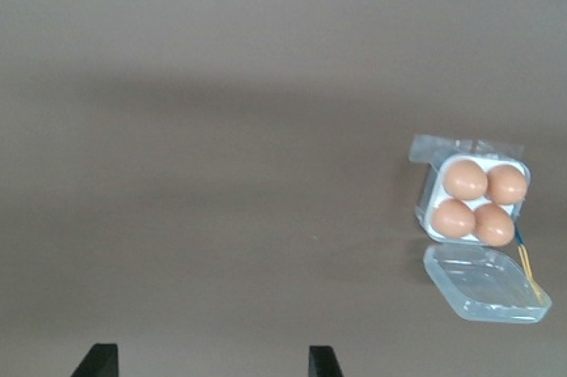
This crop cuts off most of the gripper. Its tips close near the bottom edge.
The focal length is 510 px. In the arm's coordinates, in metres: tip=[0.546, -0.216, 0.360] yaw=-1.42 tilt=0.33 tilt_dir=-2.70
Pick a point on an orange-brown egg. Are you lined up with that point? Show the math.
Orange-brown egg: at (452, 220)
Going straight down, the gripper lands at: (196, 97)
Gap right in the picture ≈ 0.257 m
Gap up in the picture ≈ -0.130 m
Picture right, in the arm's axes = (cos(yaw), sin(yaw)) = (cos(-1.42), sin(-1.42)) = (0.150, -0.989)
Picture up, in the arm's axes = (-sin(yaw), cos(yaw)) = (0.989, 0.150)
Move = gap right × picture right + gap up × picture up = 0.257 × (0.150, -0.989) + (-0.130) × (0.989, 0.150) = (-0.090, -0.274) m
Goal = tip + move = (0.546, -0.216) + (-0.090, -0.274) = (0.456, -0.490) m
Length of the move = √((-0.090)² + (-0.274)²) = 0.288 m
Lined up (within 0.02 m)? 0.288 ≥ 0.02, so no
